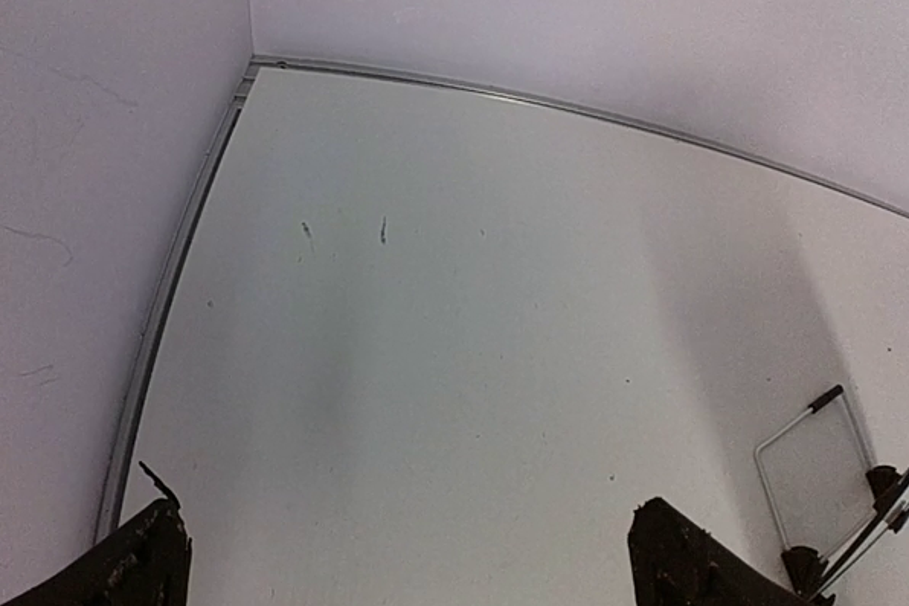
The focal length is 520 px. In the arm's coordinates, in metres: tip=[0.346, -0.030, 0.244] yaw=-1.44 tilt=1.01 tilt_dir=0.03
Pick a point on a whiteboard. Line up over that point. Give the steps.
Whiteboard: at (473, 324)
Going straight down, the gripper lands at: (355, 547)
Gap right in the image ≈ 0.082 m
Gap up in the image ≈ 0.166 m
Image right, in the arm's axes = (cos(yaw), sin(yaw)) = (cos(-1.44), sin(-1.44)) = (0.130, -0.991)
Image up, in the arm's axes = (-sin(yaw), cos(yaw)) = (0.991, 0.130)
Move = gap right · image right + gap up · image up = 0.082 · (0.130, -0.991) + 0.166 · (0.991, 0.130) = (0.175, -0.060) m
Target = tip + move = (0.346, -0.030) + (0.175, -0.060) = (0.521, -0.090) m
Distance to move = √(0.175² + (-0.060)²) = 0.185 m
Lined up before moving (within 0.02 m)? 0.185 ≥ 0.02, so no
